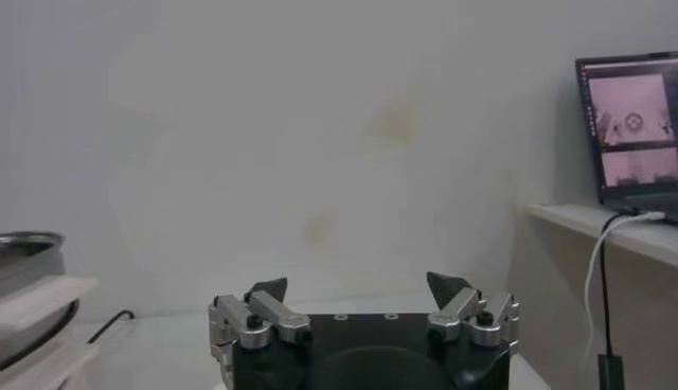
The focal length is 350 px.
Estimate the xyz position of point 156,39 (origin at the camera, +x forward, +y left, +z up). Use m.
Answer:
(0.570, 0.306, 0.266)

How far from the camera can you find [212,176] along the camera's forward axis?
61.0 cm

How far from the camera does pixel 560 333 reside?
706 mm

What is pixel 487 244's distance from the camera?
66.6cm

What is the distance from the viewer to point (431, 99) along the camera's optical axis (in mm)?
618

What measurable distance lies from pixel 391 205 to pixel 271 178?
8.69 inches

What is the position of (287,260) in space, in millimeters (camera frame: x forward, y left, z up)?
(642, 100, -108)

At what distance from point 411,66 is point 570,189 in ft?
1.265

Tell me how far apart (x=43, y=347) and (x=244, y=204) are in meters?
0.355

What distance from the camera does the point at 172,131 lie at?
1.947 feet

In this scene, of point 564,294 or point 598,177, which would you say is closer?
point 598,177

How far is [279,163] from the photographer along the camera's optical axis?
61.5 centimetres

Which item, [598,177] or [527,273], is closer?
[598,177]

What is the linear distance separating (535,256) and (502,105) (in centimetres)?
29.9

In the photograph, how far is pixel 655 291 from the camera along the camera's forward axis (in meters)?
0.652

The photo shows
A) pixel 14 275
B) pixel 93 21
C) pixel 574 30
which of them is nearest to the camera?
pixel 14 275

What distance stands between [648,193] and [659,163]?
56mm

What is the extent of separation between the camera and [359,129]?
0.616m

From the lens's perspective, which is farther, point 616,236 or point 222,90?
point 222,90

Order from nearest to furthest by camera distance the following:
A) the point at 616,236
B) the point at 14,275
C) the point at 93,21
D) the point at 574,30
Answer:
the point at 14,275
the point at 616,236
the point at 93,21
the point at 574,30

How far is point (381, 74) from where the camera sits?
60.5 cm

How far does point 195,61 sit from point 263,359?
57.4 centimetres

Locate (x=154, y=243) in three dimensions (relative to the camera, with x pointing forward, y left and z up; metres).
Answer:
(0.620, 0.335, -0.074)
